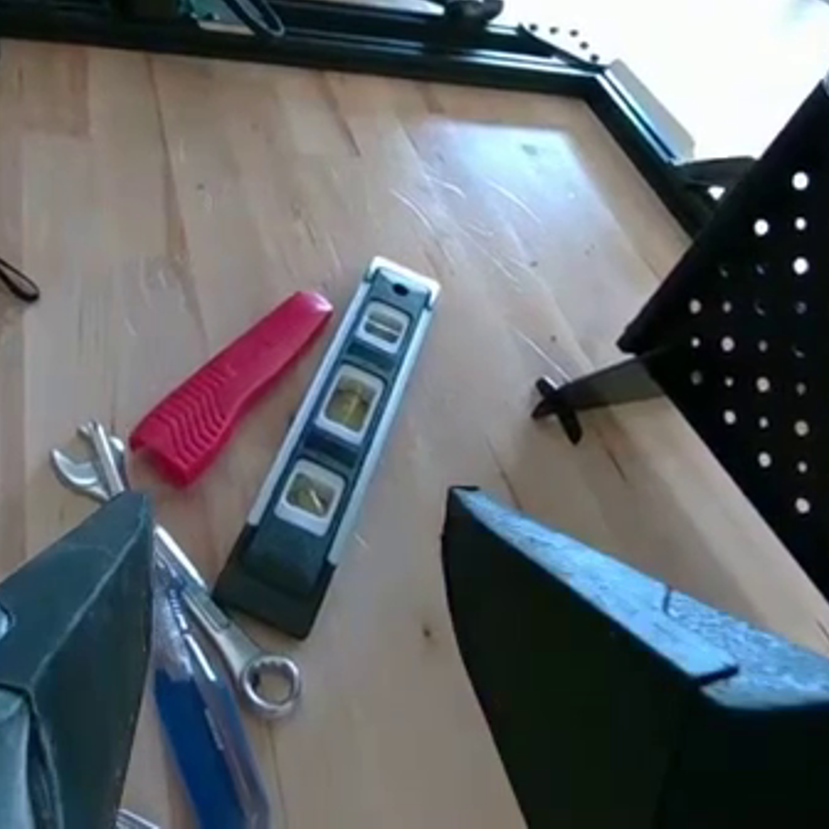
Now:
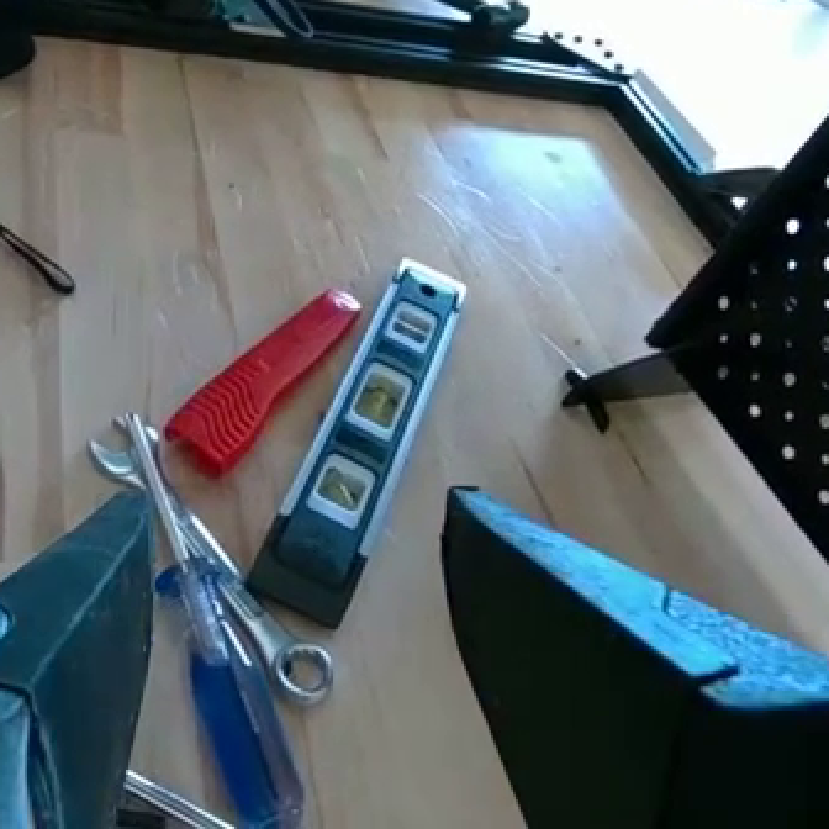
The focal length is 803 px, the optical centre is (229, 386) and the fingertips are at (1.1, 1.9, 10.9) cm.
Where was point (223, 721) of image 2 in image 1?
[187, 738]
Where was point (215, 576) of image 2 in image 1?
[180, 589]
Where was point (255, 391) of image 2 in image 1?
[222, 397]
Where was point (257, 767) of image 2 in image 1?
[222, 784]
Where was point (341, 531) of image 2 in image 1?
[309, 539]
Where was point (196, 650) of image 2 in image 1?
[160, 665]
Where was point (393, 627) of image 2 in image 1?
[365, 636]
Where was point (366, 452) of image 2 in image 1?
[335, 457]
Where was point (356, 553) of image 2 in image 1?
[325, 562]
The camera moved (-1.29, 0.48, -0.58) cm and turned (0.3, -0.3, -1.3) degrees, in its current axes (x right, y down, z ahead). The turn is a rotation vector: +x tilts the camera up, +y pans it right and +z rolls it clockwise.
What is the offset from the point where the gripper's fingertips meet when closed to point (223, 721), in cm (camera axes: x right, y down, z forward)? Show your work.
In image 1: (187, 738)
Lens distortion: small
With the camera's turn undone = (187, 738) rotated by (-0.3, 0.3, 1.3) degrees = (183, 742)
Parallax in x = 183 − 223 = -40 px
Pixels from centre = 183 − 229 = -46 px
Depth = (focal length × move right − pixels from centre × move ahead) / parallax = (803 × (-1.29) − (-46) × (-0.58)) / (-40) = (-1035.87 − 26.68) / (-40) = -1062.55 / (-40) = 26.6 cm
Right of the camera = (x − centre x) × depth / focal length = (223 − 229) × 26.6 / 803 = -0.2 cm
Down from the camera = (y − centre y) × depth / focal length = (721 − 386) × 26.6 / 803 = 11.1 cm
From the fingertips = (right, down, depth) − fingertips = (-0.2, 11.1, 26.6) − (1.1, 1.9, 10.9) = (-1.3, 9.2, 15.7) cm
Between the fingers? no
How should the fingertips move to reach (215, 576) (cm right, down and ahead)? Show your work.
In image 1: (180, 589)
Lens distortion: small
With the camera's turn undone = (180, 589) rotated by (-0.3, 0.3, 1.3) degrees = (180, 592)
Parallax in x = 180 − 215 = -35 px
Pixels from centre = 180 − 229 = -49 px
Depth = (focal length × move right − pixels from centre × move ahead) / parallax = (803 × (-1.29) − (-49) × (-0.58)) / (-35) = (-1035.87 − 28.42) / (-35) = -1064.29 / (-35) = 30.4 cm
Right of the camera = (x − centre x) × depth / focal length = (215 − 229) × 30.4 / 803 = -0.5 cm
Down from the camera = (y − centre y) × depth / focal length = (576 − 386) × 30.4 / 803 = 7.2 cm
From the fingertips = (right, down, depth) − fingertips = (-0.5, 7.2, 30.4) − (1.1, 1.9, 10.9) = (-1.6, 5.3, 19.5) cm
Between the fingers? no
